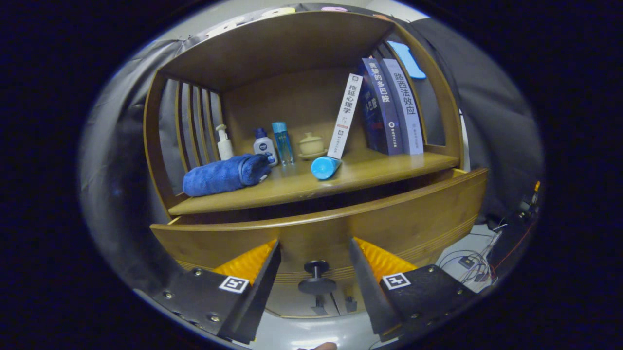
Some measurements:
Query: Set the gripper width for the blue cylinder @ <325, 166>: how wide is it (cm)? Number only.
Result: 3.4
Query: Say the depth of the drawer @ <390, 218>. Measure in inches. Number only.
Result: 5.5
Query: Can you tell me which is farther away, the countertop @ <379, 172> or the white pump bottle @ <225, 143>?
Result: white pump bottle
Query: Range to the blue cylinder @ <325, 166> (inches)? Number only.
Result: 8.2
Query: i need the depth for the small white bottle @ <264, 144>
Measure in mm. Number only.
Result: 440
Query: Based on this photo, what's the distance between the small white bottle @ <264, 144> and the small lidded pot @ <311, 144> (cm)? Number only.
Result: 14.4
